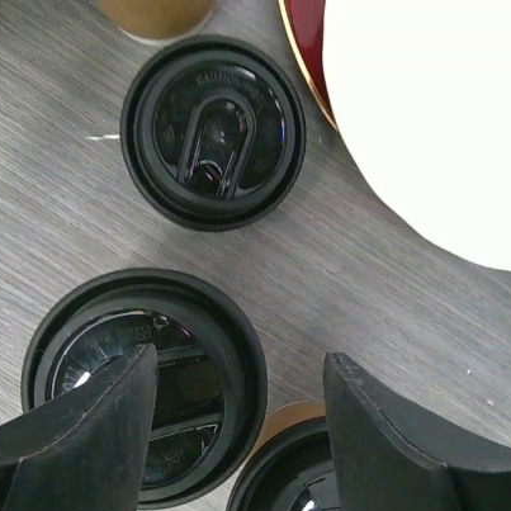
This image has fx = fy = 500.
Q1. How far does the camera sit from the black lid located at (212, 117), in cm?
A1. 22

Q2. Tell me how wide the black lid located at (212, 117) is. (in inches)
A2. 3

